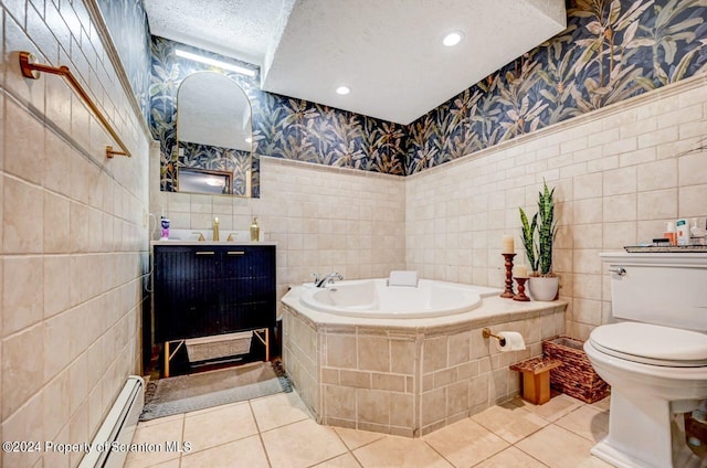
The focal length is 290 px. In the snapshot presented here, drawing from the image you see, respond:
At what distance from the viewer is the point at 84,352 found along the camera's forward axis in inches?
37.7

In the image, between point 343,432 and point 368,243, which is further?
point 368,243

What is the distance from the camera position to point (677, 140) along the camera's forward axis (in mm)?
1566

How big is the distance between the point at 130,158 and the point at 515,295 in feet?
8.74

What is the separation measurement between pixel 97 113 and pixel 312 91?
214 cm

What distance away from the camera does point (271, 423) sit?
1.53 metres

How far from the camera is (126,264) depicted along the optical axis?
5.09 feet

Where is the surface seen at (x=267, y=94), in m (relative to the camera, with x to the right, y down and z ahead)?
(-0.83, -1.36, 2.80)

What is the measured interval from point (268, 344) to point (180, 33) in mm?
2651

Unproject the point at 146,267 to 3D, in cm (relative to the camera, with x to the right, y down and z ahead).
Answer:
(-153, 25, 212)

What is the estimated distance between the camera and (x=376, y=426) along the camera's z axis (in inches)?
57.1

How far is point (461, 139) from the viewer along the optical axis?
285cm

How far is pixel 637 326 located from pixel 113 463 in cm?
231

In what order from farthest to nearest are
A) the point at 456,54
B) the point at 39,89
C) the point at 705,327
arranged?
the point at 456,54 → the point at 705,327 → the point at 39,89

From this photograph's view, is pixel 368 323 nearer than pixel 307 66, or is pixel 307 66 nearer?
pixel 368 323

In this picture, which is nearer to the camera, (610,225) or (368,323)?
(368,323)

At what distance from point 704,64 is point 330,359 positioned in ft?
8.03

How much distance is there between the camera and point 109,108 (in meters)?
1.25

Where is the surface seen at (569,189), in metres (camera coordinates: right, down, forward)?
(1.53, -0.32, 2.04)

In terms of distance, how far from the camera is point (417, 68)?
2447mm

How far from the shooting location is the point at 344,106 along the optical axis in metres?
3.09

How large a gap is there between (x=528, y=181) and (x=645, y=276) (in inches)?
40.3

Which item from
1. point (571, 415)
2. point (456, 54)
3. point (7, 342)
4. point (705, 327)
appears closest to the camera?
point (7, 342)
